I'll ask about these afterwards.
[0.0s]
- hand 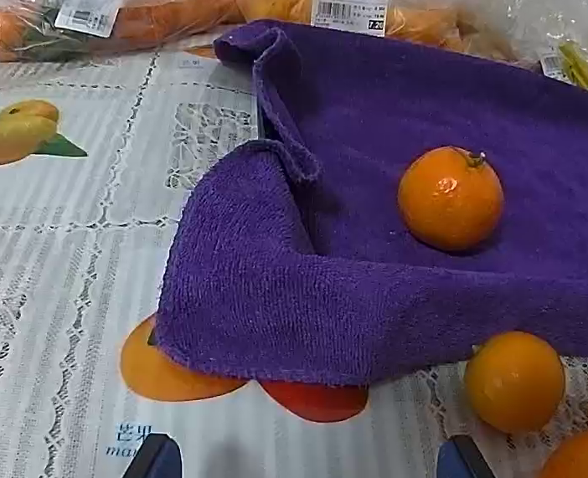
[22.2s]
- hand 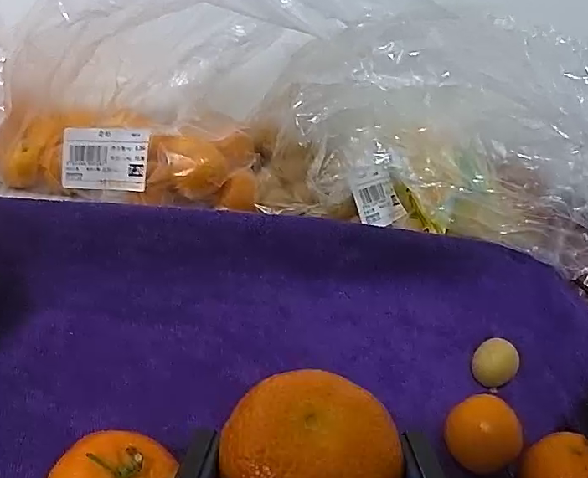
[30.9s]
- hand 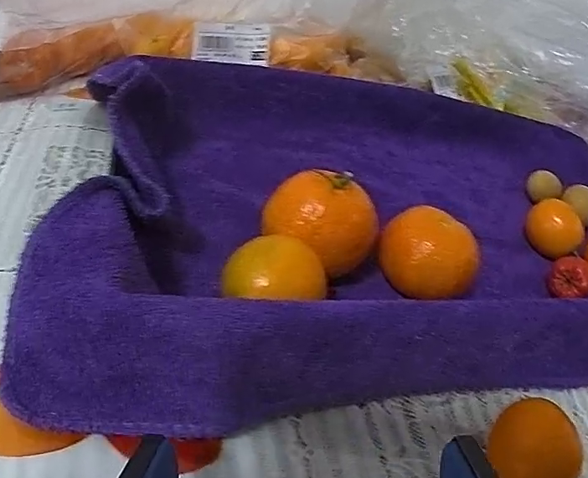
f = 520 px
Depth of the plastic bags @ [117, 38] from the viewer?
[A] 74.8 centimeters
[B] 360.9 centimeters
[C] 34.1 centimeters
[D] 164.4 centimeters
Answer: C
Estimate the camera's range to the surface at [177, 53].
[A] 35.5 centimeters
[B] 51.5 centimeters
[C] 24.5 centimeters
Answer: A
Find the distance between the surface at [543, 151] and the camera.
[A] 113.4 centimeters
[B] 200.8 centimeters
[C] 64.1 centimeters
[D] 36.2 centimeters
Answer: D
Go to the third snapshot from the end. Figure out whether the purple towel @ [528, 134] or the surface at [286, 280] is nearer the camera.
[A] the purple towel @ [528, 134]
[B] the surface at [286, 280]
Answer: B
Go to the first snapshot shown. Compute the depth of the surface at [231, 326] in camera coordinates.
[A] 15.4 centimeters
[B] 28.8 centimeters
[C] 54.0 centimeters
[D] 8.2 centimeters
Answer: A
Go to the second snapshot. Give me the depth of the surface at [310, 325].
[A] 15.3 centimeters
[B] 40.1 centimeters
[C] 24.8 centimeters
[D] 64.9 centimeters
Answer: C
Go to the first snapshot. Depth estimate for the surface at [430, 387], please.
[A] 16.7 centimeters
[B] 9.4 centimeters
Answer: A
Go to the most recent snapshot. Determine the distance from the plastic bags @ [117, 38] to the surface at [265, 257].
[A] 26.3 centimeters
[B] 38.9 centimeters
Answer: A
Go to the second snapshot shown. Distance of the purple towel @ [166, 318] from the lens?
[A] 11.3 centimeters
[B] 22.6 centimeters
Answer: B
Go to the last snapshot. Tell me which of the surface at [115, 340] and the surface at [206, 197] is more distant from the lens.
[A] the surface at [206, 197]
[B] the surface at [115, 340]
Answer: A
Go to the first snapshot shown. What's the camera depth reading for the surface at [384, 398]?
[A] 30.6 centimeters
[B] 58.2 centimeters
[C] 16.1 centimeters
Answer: C
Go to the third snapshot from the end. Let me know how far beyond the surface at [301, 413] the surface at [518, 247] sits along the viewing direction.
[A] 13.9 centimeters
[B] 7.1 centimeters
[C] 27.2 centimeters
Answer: B
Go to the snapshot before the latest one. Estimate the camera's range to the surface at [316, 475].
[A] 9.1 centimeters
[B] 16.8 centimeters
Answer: A
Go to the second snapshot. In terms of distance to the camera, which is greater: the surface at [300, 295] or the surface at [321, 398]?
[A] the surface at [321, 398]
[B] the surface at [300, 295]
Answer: B
